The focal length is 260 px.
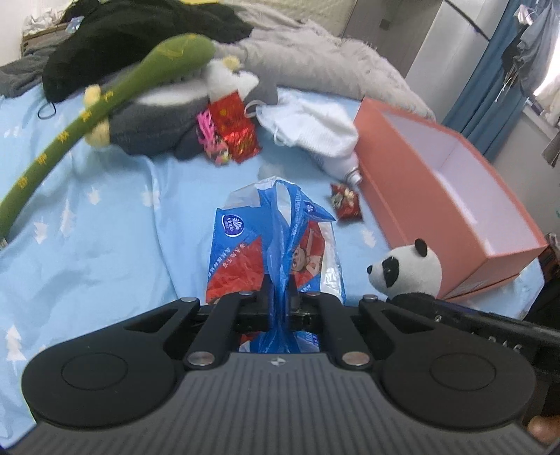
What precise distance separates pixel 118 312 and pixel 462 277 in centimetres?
33.4

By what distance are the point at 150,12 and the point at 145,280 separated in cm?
55.3

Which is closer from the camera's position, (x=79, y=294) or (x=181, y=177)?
(x=79, y=294)

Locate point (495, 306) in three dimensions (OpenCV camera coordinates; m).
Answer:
(0.360, 0.146, 0.310)

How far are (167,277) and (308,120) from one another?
0.30 metres

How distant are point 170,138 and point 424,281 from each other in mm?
326

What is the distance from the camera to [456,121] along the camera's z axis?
189.6 centimetres

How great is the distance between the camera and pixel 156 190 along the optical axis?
271 millimetres

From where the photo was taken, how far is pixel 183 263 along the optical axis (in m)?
0.24

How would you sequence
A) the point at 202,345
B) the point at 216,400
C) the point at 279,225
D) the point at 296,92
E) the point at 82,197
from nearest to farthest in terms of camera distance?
the point at 216,400 → the point at 202,345 → the point at 279,225 → the point at 82,197 → the point at 296,92

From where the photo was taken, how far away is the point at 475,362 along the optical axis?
4.7 centimetres

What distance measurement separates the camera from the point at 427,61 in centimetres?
147.9

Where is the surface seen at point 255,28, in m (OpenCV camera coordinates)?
(-0.094, -0.731, 0.809)

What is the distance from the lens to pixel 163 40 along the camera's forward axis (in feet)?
1.39

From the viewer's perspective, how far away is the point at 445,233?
0.816 feet

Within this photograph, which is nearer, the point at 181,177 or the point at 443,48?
the point at 181,177

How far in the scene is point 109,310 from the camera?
0.613 ft

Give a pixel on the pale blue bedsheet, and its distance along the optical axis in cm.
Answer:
(104, 228), 24.0 cm
